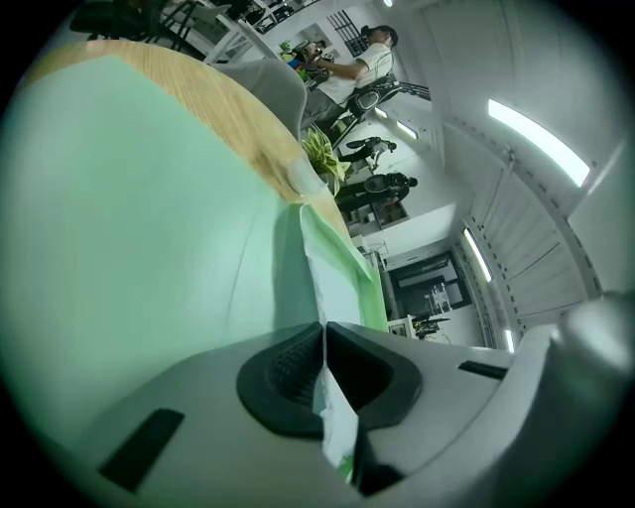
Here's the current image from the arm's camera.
### Of point 424,153 and point 407,262, which sits deeper in the scene?
1. point 424,153 2. point 407,262
2

### Point 236,317 — depth?
1. 0.10 meters 2. 0.15 meters
1

### Please tell me the depth of point 340,169 as seen from the camera.
1. 0.28 meters 2. 0.61 meters 3. 0.19 meters 4. 0.41 meters
3

